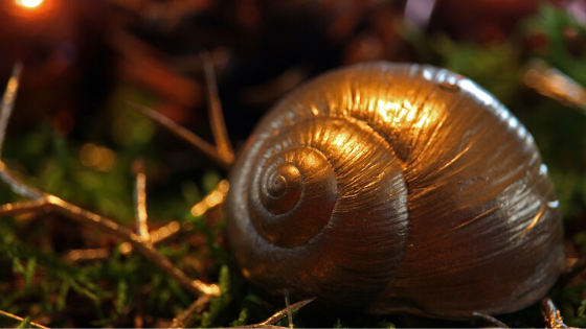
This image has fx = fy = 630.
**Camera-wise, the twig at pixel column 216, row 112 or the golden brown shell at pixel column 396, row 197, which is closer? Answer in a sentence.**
For the twig at pixel column 216, row 112 versus the golden brown shell at pixel column 396, row 197, closer to the camera is the golden brown shell.

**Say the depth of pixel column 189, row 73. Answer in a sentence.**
Pixel column 189, row 73 is at a depth of 101 mm.

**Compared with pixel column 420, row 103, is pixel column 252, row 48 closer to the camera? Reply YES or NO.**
NO

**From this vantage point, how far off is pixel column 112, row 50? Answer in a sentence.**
The photo places pixel column 112, row 50 at a depth of 108 mm.

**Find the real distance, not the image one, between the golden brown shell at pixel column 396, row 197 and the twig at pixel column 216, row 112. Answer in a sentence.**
The Euclidean distance from the golden brown shell at pixel column 396, row 197 to the twig at pixel column 216, row 112 measures 32 mm.

